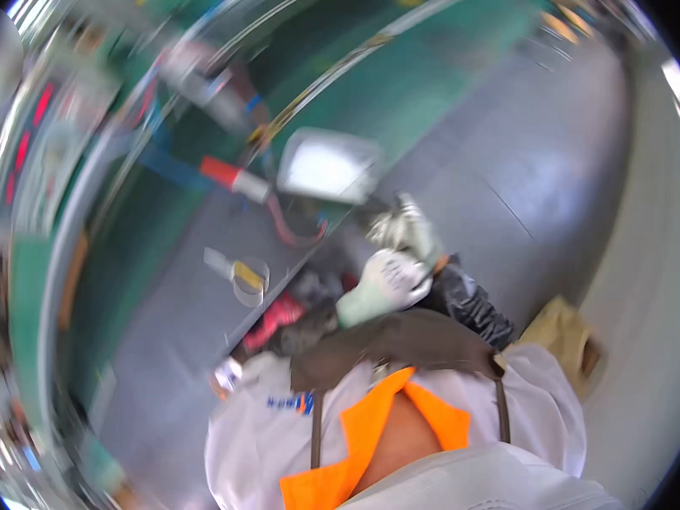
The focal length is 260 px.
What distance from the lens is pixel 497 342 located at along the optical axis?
1.091 ft

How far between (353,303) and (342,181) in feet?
1.147

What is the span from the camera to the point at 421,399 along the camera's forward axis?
0.628ft

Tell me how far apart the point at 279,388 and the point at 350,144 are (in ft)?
1.818

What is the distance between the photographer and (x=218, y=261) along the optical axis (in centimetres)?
66.8

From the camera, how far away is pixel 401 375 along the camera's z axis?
8.28 inches

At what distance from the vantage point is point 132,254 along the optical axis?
68.4 centimetres

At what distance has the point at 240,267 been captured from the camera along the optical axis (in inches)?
26.04

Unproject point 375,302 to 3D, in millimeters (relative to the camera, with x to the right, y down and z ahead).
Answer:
(49, 65, 352)

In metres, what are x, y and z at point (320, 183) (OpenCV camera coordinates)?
(-0.047, -0.176, 0.629)

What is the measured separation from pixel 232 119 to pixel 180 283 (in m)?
0.484

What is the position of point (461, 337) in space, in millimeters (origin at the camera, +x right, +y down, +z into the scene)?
(122, 81, 232)

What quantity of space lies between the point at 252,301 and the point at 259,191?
290mm

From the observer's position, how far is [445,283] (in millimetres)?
381

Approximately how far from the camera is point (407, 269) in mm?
347

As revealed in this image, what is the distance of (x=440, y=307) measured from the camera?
1.241 ft
